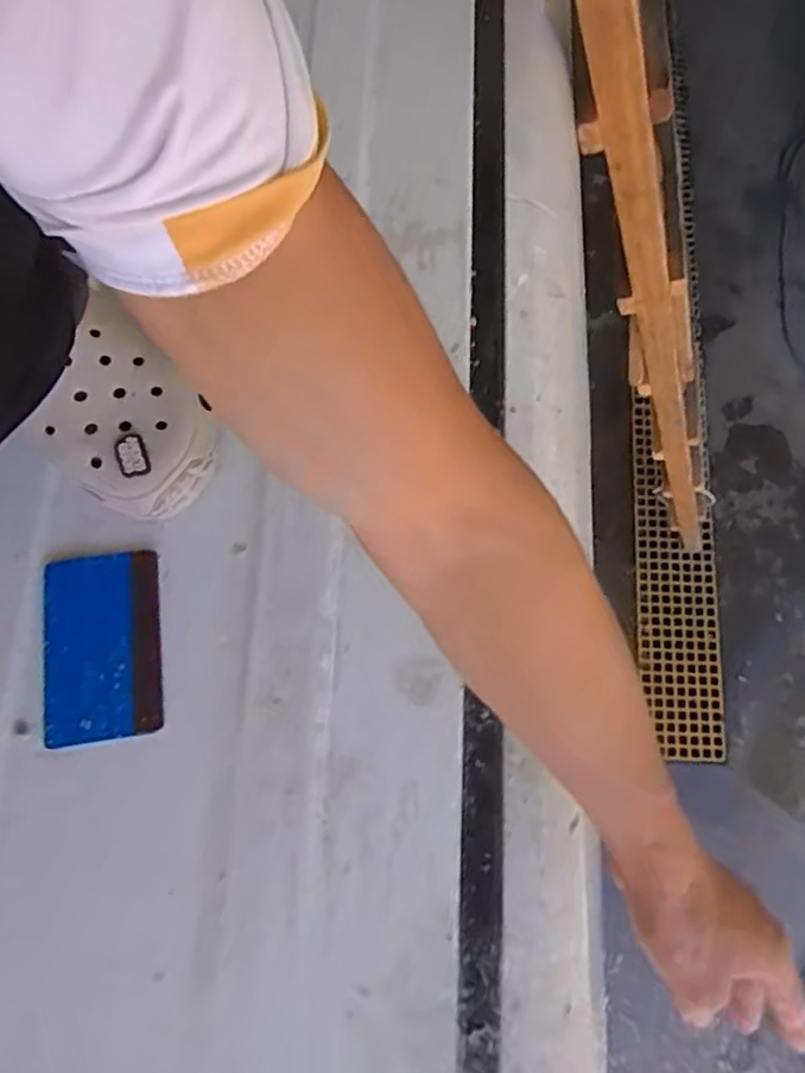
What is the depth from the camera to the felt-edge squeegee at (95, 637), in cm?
50.4
